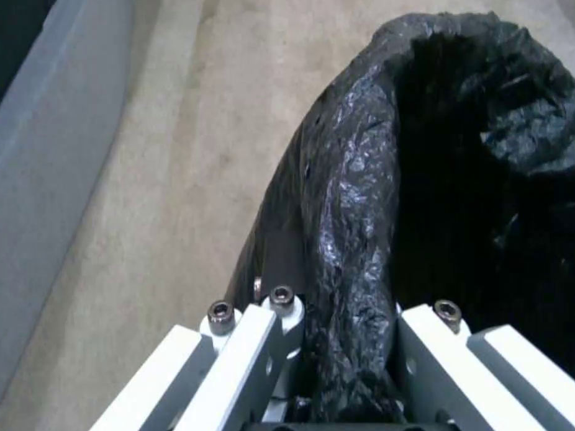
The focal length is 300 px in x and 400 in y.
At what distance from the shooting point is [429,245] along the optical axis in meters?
0.215

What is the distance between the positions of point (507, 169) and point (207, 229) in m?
0.453

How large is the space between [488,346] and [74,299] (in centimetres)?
57.3

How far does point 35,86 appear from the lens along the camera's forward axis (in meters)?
0.439

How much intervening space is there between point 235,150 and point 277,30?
1.068 feet

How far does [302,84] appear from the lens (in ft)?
2.306

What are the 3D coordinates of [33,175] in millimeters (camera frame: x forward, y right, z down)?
(435, -365, -44)

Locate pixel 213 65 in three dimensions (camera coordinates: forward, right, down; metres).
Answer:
(0.732, -0.178, -0.270)

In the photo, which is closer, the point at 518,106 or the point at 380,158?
the point at 380,158

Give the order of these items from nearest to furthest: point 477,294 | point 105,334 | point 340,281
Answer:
1. point 340,281
2. point 477,294
3. point 105,334

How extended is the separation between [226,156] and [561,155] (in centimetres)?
52.5

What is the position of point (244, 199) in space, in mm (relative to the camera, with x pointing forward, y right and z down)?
(565, -79, -22)

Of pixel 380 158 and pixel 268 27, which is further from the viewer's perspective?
pixel 268 27

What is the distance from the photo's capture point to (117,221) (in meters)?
0.548

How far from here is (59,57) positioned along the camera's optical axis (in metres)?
0.476

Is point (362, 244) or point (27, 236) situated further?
point (27, 236)

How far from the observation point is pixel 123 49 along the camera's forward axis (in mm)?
690

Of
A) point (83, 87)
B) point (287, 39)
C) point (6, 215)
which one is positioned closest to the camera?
point (6, 215)

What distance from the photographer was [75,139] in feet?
1.695

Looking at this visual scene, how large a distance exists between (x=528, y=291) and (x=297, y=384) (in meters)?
0.177

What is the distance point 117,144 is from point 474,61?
2.134 feet

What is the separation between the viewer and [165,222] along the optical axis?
1.790 feet

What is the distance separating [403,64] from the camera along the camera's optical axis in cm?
13.1
